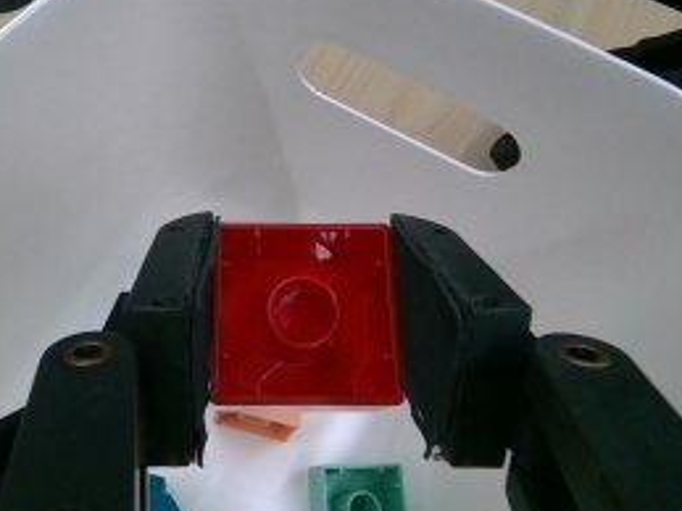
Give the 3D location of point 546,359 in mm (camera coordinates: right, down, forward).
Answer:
(24, 12, 74)

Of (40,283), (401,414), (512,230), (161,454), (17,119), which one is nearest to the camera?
(161,454)

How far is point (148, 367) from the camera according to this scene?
7.5 cm

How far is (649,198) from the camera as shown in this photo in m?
0.181

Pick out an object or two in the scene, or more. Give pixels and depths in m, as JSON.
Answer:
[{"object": "red brick", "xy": [304, 314], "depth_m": 0.104}, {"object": "green brick", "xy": [362, 507], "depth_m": 0.220}]

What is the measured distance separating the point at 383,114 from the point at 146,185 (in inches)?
6.07

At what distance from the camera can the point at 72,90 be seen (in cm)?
16.1

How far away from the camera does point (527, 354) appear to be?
0.258ft

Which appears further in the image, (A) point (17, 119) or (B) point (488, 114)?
(B) point (488, 114)

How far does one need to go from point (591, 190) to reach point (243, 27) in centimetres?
12.9

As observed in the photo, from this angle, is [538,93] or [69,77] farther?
[538,93]

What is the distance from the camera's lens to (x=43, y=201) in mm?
178

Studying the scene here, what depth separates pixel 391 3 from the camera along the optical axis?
0.174 m

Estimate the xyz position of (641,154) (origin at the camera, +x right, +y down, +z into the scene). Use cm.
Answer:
(8.5, -2.9, 17.7)

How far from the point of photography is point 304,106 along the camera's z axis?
22.4cm

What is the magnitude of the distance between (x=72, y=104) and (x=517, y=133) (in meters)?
0.141

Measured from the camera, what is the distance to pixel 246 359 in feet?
0.328

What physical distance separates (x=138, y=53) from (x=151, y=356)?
13.8 centimetres
